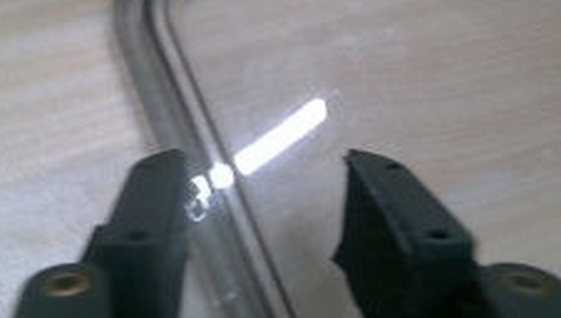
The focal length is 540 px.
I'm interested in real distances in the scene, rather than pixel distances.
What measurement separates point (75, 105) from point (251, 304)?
0.185 feet

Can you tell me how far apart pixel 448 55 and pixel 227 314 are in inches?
3.59

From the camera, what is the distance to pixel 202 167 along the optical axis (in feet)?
0.383

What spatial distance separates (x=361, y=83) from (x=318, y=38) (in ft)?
0.051

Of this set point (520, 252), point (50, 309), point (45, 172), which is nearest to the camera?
point (50, 309)

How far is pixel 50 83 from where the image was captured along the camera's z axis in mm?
113

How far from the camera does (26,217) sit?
0.102 meters

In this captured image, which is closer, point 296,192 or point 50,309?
point 50,309

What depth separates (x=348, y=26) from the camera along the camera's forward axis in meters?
0.144

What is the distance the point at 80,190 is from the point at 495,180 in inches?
3.89

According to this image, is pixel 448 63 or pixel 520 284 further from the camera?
pixel 448 63

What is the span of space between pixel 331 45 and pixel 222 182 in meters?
0.048

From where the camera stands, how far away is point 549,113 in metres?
0.153

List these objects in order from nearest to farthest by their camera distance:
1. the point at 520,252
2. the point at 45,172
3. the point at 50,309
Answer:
1. the point at 50,309
2. the point at 45,172
3. the point at 520,252

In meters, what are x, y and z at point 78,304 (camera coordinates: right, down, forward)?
(-0.024, 0.017, 0.062)

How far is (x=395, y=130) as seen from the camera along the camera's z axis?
136 millimetres

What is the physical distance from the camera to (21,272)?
98 mm

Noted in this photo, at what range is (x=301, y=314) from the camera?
0.367 feet

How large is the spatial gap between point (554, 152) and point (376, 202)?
0.087 metres

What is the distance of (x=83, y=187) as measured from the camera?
0.107 metres

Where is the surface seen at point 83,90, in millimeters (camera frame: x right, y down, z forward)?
(-44, -15, 115)

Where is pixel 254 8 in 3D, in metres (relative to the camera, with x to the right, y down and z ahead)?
(-0.007, -0.038, 0.137)

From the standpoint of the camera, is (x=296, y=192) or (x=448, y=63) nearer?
(x=296, y=192)
